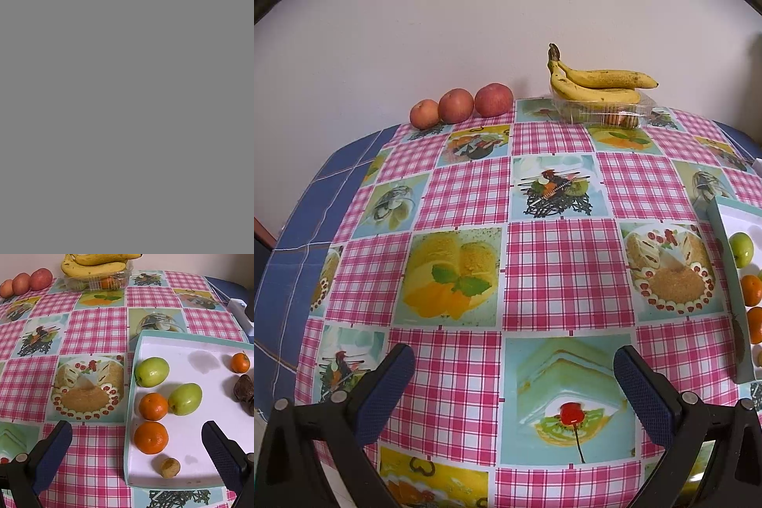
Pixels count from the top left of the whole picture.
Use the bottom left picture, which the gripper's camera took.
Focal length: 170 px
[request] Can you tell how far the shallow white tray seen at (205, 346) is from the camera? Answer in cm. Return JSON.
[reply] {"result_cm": 26.8}
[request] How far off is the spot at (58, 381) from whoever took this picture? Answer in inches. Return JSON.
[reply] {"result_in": 9.9}
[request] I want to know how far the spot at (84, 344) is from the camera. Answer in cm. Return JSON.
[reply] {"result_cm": 29.0}
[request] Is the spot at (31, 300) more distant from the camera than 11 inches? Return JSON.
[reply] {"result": true}
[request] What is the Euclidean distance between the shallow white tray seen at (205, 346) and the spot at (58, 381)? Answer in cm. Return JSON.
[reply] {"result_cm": 25.2}
